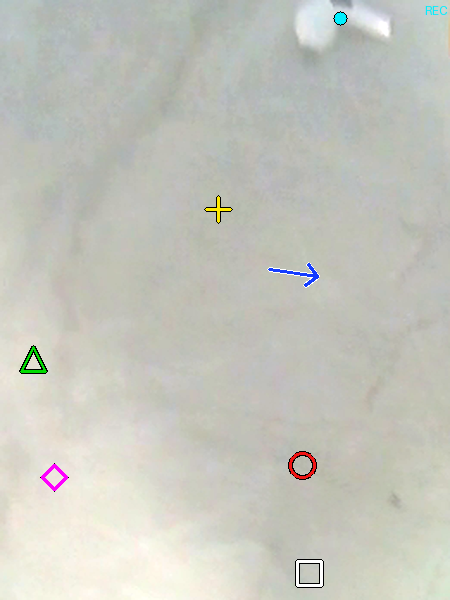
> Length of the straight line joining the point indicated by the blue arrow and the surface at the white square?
~3.8 inches
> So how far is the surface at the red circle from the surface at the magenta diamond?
3.3 inches
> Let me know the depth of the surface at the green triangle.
Around 9.2 inches.
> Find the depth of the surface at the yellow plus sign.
Looks like 9.5 inches.
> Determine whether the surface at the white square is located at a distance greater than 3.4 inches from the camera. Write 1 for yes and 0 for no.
1
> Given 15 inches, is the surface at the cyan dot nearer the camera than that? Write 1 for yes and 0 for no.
1
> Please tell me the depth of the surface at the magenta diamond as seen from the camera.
Roughly 8.8 inches.
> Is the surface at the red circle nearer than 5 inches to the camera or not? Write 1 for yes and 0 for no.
0
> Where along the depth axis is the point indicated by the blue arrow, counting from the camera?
9.1 inches or so.
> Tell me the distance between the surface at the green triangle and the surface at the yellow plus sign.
Around 3.2 inches.
